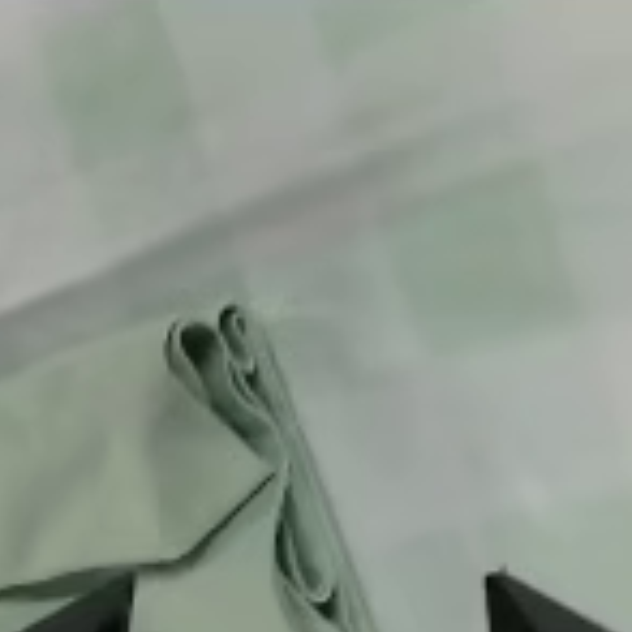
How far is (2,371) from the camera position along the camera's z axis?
0.948 feet

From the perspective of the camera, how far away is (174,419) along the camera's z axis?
26.0cm

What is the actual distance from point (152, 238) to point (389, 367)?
7.4 cm

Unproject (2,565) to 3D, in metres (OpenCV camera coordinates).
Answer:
(-0.094, 0.074, 0.288)

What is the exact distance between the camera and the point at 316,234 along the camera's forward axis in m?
0.245

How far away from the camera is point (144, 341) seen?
0.264 metres

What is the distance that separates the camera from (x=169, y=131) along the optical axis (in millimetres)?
260

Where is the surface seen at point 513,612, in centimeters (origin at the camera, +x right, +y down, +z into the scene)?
(3.5, 5.3, 17.2)

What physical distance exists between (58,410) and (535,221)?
14.2cm

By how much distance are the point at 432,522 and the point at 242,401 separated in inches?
2.22

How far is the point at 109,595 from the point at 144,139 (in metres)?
0.131

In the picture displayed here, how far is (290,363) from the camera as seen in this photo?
25.0cm

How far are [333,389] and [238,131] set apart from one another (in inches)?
2.71

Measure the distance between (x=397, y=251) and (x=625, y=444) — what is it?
0.225 ft

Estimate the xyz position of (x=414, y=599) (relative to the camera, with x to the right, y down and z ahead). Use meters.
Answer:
(0.025, 0.071, 0.241)

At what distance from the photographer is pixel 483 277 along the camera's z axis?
9.00 inches

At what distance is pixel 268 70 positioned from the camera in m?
0.248

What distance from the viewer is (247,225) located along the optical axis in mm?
252
